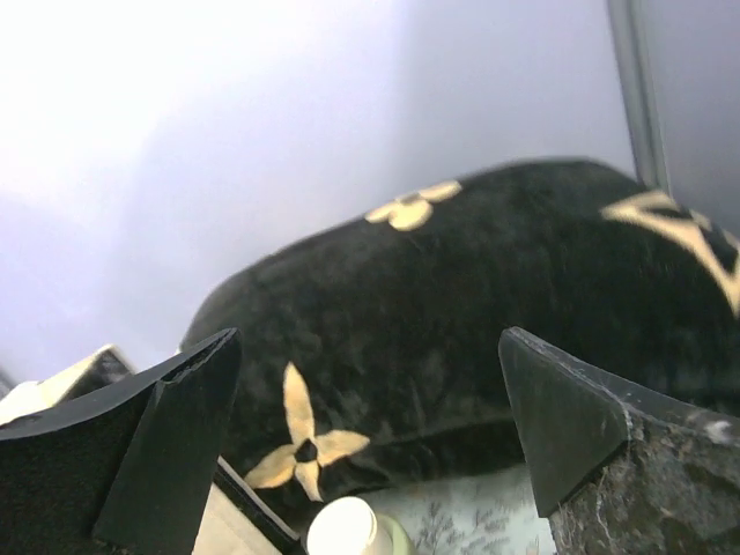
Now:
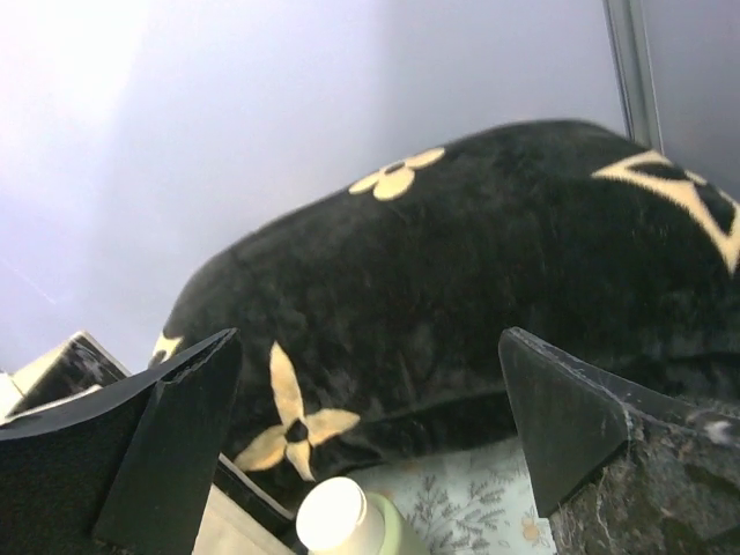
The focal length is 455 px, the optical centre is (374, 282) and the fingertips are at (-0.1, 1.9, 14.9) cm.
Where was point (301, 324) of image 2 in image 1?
[316, 346]
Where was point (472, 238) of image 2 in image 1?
[484, 270]
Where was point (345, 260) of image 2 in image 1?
[361, 286]
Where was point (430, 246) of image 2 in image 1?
[444, 276]
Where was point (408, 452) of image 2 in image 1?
[416, 476]
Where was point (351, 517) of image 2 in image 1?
[362, 535]
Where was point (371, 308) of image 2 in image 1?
[385, 333]
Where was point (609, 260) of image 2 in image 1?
[617, 296]
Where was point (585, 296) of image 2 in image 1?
[593, 330]
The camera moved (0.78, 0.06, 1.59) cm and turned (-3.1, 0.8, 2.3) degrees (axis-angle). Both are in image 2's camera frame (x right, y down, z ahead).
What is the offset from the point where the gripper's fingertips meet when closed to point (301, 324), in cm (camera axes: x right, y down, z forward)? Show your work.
Same point in image 1: (316, 346)
Lens distortion: small
Without the rotation = (316, 346) rotated by (3.1, -0.8, -2.3) degrees = (312, 324)
Disparity in x = 312 - 301 = 11 px
Pixels from centre = 312 - 374 = -62 px
Depth = (focal length * move right - pixels from centre * move ahead) / disparity = (455 * 0.78 - (-62) * 1.59) / 11 = (354.9 - (-98.58)) / 11 = 453.48 / 11 = 41.2 cm
Right of the camera = (x - centre x) * depth / focal length = (301 - 374) * 41.2 / 455 = -6.6 cm
Down from the camera = (y - centre y) * depth / focal length = (324 - 282) * 41.2 / 455 = 3.8 cm
From the fingertips = (right, down, depth) - fingertips = (-6.6, 3.8, 41.2) - (-0.1, 1.9, 14.9) = (-6.5, 1.9, 26.3) cm
If I closed now, would that point be between the fingertips? no
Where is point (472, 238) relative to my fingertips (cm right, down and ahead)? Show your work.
Same point in image 1: (484, 270)
Lens distortion: small
Without the rotation = (484, 270) rotated by (3.1, -0.8, -2.3) degrees = (477, 241)
Disparity in x = 477 - 472 = 5 px, too small to triangulate
Depth by eye: about 36.7 cm
Right of the camera = (x - centre x) * depth / focal length = (472 - 374) * 36.7 / 455 = 7.9 cm
Down from the camera = (y - centre y) * depth / focal length = (238 - 282) * 36.7 / 455 = -3.5 cm
From the fingertips = (right, down, depth) - fingertips = (7.9, -3.5, 36.7) - (-0.1, 1.9, 14.9) = (8.0, -5.4, 21.8) cm
If I closed now, would that point be between the fingertips? no
